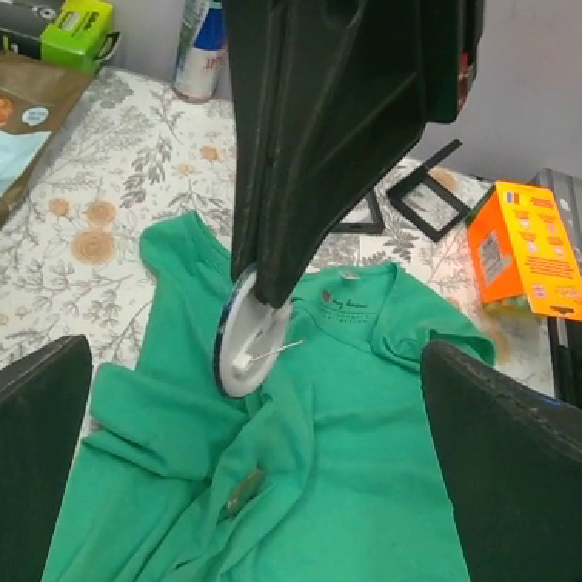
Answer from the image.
How far am I from the soft green shirt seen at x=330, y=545, measured at the fingertips? Measure in inches. No need to be exact.
=> Distance is 14 inches.
